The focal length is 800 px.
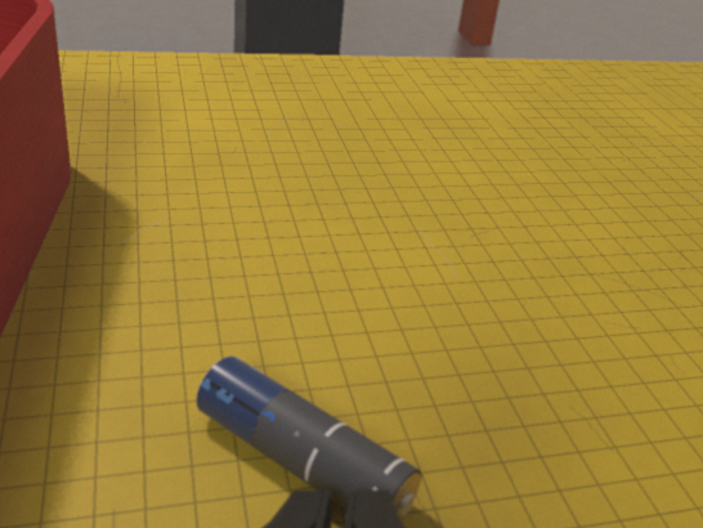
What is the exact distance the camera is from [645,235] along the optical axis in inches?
10.56

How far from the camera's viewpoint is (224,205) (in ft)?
0.845

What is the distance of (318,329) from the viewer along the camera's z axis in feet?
0.690

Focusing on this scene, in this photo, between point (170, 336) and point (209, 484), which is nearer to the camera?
point (209, 484)

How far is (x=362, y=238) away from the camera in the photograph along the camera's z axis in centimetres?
24.9

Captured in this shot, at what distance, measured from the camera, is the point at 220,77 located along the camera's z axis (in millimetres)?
346

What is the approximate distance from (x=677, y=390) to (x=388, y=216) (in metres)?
0.104

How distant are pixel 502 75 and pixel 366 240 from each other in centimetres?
17.5

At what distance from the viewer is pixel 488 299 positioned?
0.750ft

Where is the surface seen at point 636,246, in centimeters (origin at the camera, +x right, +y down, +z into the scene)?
(9.5, -0.6, 26.1)

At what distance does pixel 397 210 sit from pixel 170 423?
0.116 m

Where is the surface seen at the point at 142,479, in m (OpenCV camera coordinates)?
(-0.043, 0.044, 0.165)

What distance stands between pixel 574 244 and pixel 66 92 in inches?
8.08

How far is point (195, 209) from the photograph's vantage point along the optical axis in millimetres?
254

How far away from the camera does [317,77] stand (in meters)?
0.357

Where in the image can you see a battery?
[303,435]
